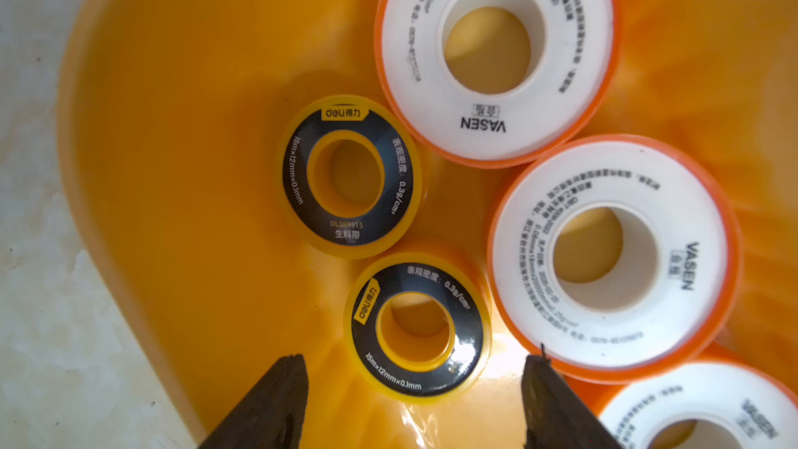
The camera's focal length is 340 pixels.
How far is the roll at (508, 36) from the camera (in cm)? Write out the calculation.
Actual span ≈ 6.9 cm
Endpoints: (380, 2), (613, 65)
Span in the image = √((613 − 380)² + (65 − 2)²) = 241 px
Distance from the camera = focal length × actual span / span in the image = 340 × 6.9 / 241 = 9.7 cm
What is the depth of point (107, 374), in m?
0.168
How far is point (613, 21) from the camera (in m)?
0.094
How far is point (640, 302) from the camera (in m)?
0.103
